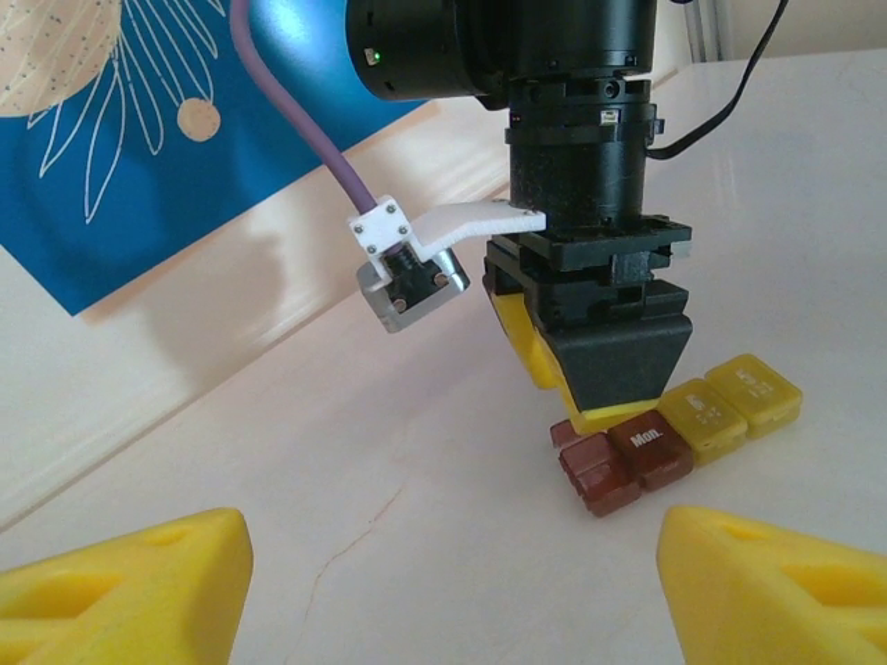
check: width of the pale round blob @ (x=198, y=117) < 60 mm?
yes
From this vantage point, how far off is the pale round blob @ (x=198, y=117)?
approximately 481 mm
